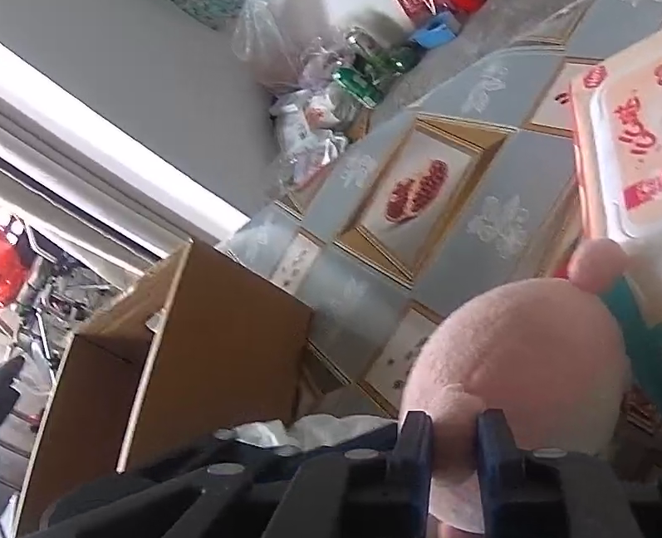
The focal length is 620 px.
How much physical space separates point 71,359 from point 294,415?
0.310 m

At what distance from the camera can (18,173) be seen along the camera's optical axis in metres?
1.669

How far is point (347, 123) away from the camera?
71.48 inches

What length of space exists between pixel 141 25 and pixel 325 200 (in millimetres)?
1500

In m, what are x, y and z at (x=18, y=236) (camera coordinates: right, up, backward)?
(-1.209, 0.128, -2.176)

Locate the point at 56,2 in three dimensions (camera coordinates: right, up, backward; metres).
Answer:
(-0.829, 0.756, -1.567)

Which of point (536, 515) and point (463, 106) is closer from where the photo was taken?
point (536, 515)

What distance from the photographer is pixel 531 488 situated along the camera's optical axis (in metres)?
0.084

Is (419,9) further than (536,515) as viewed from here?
Yes

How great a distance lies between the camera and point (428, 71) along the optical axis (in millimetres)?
1661

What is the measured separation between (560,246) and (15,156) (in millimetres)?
1688

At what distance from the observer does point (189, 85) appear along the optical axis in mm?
1840

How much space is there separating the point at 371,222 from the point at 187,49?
1.614m

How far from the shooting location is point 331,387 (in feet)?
1.410

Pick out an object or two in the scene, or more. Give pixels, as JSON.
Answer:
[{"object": "pink plush", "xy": [515, 354]}]

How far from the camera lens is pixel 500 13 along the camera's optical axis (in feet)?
5.059

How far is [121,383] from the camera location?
652 mm

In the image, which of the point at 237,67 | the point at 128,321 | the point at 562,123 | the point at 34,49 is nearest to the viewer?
the point at 562,123
